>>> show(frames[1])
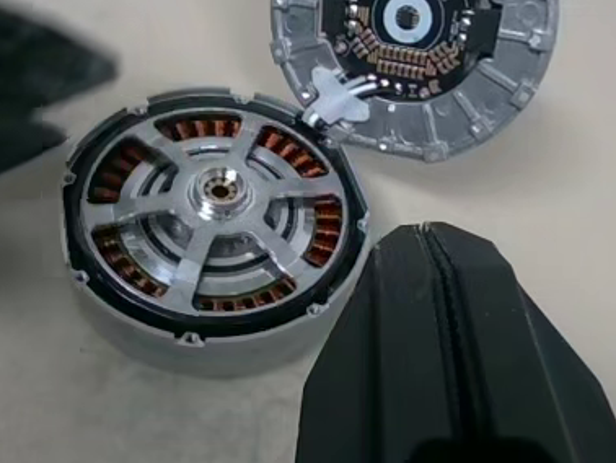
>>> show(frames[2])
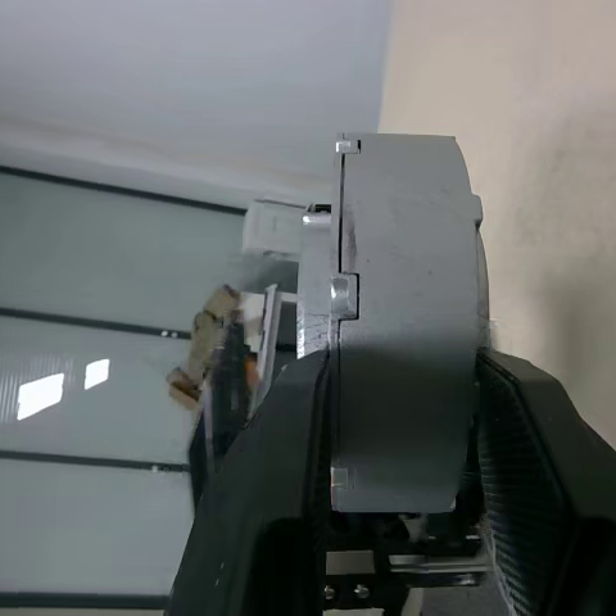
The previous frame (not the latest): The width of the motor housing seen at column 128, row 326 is 88 mm.
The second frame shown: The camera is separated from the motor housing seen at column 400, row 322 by 89 mm.
